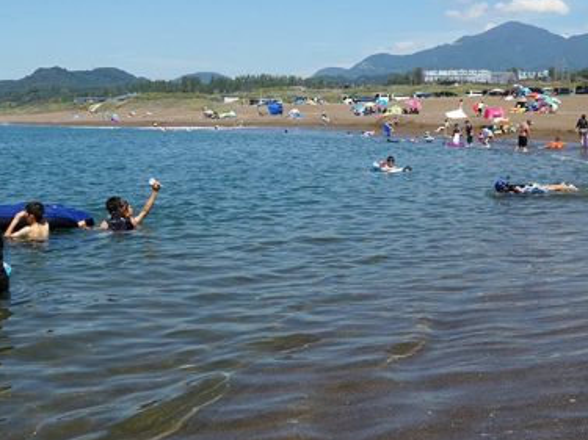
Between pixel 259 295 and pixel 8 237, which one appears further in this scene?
pixel 8 237

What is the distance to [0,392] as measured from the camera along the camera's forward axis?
7.06 m

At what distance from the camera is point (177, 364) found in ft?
24.9

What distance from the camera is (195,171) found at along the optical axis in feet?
118

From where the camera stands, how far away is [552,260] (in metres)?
12.0

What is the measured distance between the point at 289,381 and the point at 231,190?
19954 millimetres

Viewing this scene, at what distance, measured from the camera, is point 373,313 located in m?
9.16

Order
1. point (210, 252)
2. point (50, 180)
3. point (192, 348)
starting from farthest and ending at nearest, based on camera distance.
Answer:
point (50, 180), point (210, 252), point (192, 348)

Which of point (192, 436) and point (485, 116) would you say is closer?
point (192, 436)

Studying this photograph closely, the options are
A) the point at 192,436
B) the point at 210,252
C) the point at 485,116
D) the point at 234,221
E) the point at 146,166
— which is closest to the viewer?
the point at 192,436

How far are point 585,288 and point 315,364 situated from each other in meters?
4.21

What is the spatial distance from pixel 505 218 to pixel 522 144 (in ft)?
82.9

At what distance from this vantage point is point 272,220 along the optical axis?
18.7 meters

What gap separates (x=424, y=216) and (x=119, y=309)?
10.1 metres

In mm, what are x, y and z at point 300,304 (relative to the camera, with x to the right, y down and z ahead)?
(84, 1051, 9831)

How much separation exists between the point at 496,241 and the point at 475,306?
5324mm

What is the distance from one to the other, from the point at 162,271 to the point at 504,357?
6.73 metres

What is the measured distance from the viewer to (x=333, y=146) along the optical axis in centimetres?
5118

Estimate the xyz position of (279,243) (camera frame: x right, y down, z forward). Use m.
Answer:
(-0.26, 0.45, 15.04)

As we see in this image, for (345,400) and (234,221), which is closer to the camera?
(345,400)

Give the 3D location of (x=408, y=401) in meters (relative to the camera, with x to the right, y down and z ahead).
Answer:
(0.89, 1.41, 6.10)

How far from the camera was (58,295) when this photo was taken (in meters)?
11.0

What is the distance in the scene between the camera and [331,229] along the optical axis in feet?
55.1
